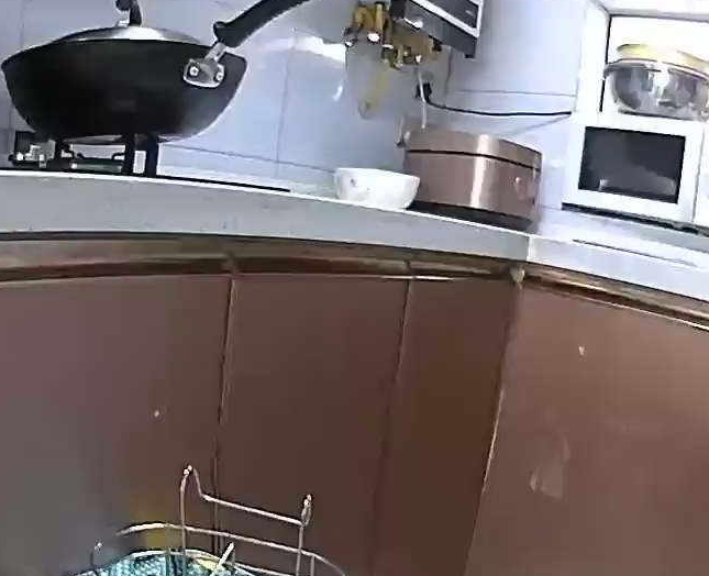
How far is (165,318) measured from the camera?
1.905 ft

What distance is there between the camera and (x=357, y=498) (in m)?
0.854

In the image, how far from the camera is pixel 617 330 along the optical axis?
995 millimetres

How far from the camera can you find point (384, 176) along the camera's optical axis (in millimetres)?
1388

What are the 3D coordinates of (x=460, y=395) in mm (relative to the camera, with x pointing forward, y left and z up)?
(1013, -160, -161)

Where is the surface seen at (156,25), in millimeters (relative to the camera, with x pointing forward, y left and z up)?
(1141, 354, 491)

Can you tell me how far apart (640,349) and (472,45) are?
987mm

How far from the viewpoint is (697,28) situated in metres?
1.432

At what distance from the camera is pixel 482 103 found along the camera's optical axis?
1.736 m

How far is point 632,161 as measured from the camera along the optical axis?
1.484 m

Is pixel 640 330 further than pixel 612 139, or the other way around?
pixel 612 139

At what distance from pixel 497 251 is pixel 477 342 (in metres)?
0.144

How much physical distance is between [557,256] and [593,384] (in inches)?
8.30

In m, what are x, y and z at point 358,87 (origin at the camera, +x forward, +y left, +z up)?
(1.572, -0.008, 0.481)

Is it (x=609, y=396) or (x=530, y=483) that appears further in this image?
(x=530, y=483)

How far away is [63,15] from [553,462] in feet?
3.613

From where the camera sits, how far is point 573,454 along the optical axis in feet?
3.386

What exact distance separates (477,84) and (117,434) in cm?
146.8

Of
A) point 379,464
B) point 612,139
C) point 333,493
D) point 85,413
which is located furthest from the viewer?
point 612,139

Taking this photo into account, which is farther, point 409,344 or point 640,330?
point 640,330

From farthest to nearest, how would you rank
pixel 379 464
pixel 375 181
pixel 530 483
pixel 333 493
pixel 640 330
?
pixel 375 181, pixel 530 483, pixel 640 330, pixel 379 464, pixel 333 493

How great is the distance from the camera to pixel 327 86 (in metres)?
1.498

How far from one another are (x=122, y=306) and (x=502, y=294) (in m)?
0.674
